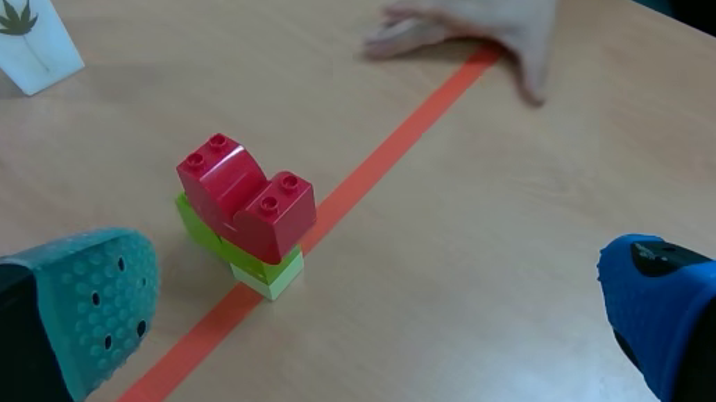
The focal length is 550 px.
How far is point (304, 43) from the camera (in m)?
0.491
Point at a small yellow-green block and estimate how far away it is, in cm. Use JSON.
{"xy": [201, 233], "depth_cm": 34.0}
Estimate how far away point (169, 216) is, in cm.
37.7
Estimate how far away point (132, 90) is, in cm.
43.7
